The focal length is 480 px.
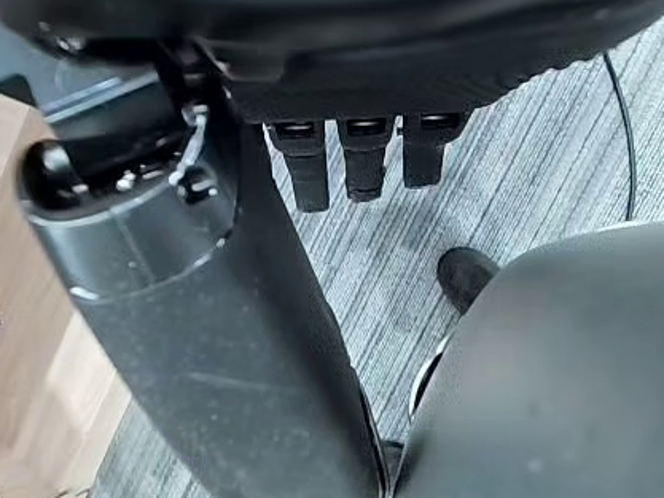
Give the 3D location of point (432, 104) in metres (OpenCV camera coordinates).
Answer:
(0.015, -0.022, 0.074)

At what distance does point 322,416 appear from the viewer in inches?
3.32

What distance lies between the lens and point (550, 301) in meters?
0.07

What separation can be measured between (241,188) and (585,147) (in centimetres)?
57.9

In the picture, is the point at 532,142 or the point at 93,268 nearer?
the point at 93,268

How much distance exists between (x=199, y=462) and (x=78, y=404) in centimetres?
64.9

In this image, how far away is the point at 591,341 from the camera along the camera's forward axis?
5.9 cm

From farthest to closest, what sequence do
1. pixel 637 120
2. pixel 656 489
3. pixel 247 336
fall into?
pixel 637 120 > pixel 247 336 > pixel 656 489

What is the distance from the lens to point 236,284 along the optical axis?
6.7 centimetres

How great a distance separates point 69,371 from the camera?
63.1 centimetres

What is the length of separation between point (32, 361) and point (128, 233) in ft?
2.35

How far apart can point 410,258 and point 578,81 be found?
275 millimetres

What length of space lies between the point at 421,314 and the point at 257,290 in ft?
1.77

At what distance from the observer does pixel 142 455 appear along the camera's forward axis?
0.67m

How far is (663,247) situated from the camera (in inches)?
2.48

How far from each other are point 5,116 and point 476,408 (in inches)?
29.98

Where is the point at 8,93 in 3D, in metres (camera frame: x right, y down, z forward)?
(-0.042, -0.020, 0.060)

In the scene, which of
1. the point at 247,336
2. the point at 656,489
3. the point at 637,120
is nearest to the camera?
the point at 656,489

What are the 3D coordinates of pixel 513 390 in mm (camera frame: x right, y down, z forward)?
(23, 18, 62)

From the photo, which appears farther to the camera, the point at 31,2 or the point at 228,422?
the point at 228,422

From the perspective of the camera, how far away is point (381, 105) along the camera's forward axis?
7.3 cm

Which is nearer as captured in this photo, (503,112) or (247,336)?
(247,336)

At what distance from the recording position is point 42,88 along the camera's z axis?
5.7 centimetres
